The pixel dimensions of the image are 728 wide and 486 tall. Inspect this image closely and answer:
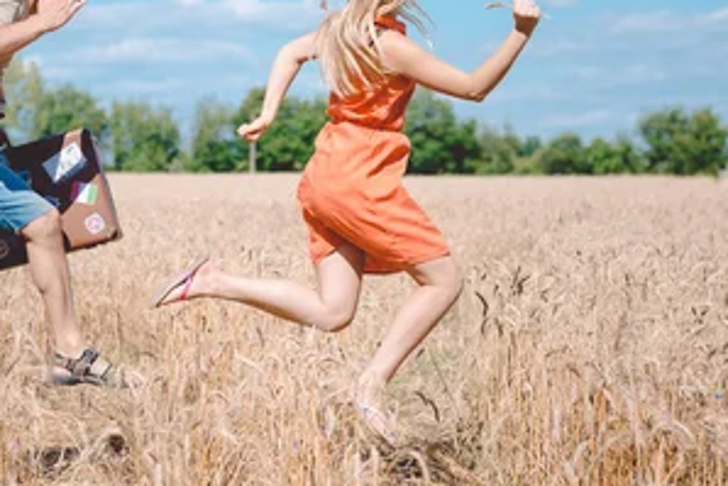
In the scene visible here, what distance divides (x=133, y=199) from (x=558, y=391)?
20840 mm

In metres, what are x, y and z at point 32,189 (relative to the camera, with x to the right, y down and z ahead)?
(-1.61, -0.26, 5.65)

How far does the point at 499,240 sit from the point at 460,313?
14.0ft

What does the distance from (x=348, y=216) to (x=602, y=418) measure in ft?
4.57

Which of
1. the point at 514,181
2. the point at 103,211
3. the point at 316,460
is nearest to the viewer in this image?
the point at 316,460

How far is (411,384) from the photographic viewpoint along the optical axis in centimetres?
731

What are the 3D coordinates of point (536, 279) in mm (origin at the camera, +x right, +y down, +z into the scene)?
(861, 183, 5868)

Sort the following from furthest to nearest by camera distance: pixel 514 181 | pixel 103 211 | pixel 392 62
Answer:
pixel 514 181
pixel 103 211
pixel 392 62

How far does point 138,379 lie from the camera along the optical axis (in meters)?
4.69

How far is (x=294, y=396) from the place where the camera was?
13.2 feet

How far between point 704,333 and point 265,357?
1.64 meters

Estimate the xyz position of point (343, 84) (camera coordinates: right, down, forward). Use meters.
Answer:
(-0.09, -0.66, 4.88)

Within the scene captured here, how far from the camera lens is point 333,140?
16.6 ft

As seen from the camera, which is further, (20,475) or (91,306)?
(91,306)

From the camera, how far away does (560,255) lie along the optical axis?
8.27 m

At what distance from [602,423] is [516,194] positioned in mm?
23640

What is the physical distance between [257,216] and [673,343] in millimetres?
12489

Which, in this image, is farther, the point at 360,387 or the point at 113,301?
the point at 113,301

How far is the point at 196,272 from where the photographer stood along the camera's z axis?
17.7ft

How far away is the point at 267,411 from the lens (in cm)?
405

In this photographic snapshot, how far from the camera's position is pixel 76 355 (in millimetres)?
5496

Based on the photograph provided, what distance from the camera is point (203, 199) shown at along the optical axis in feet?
78.6

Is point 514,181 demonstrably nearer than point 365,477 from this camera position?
No
